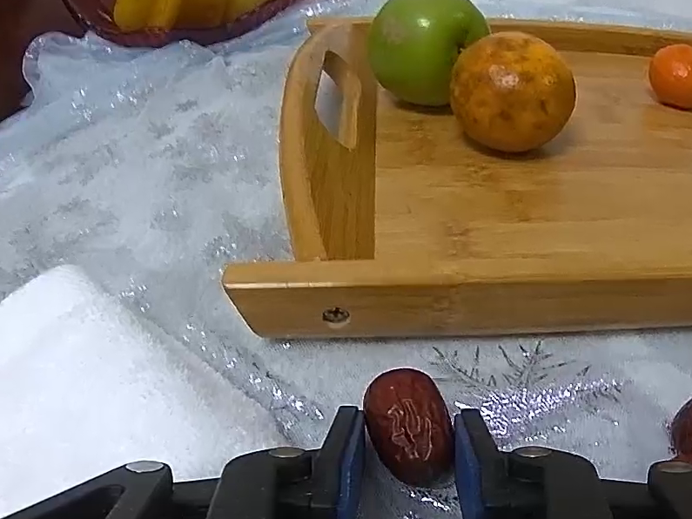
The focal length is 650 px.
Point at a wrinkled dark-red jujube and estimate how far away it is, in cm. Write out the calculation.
Pixel: (407, 424)
Opposite edges: (397, 368), (422, 487)
Size in pixels = sqrt((422 - 397)**2 + (487 - 368)**2) = 122 px
True size ~ 3.1 cm
Distance from the camera = focal length * true size / size in pixels = 650 * 3.1 / 122 = 16.5 cm
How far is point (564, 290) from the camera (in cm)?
18.6
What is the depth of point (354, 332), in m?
0.193
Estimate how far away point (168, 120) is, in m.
0.324
